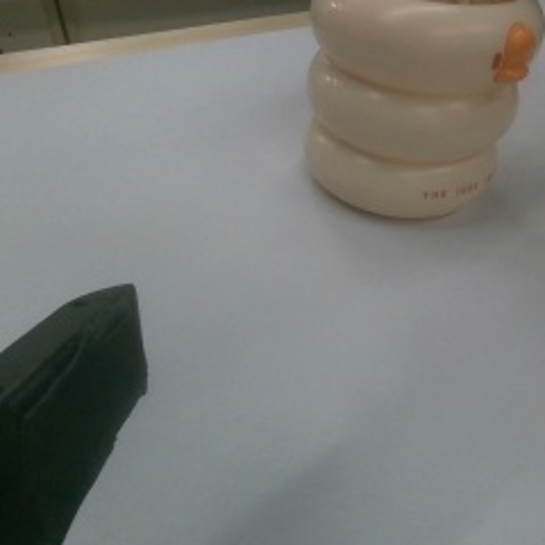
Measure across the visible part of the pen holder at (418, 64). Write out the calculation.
Real size ≈ 9.1 cm
Edge pixels: (314, 109), (514, 109)
Size in pixels = 514 - 314 = 200 px
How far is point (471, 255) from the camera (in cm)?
23.5
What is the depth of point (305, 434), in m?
0.164
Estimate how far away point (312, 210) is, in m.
0.252
